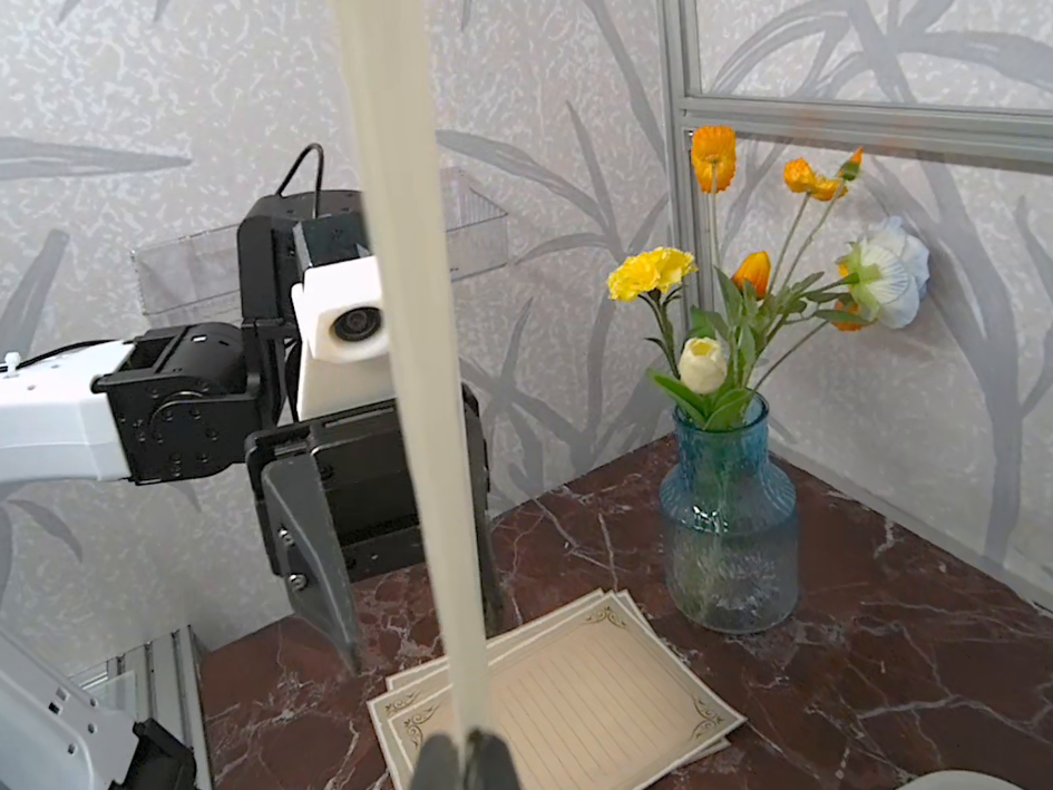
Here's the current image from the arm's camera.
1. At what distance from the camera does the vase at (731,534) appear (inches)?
26.0 in
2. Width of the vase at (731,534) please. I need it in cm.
11.5 cm
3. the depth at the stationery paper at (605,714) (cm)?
65.2 cm
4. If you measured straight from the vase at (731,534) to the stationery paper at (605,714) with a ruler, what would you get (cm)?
18.3 cm
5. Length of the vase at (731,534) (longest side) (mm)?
188 mm
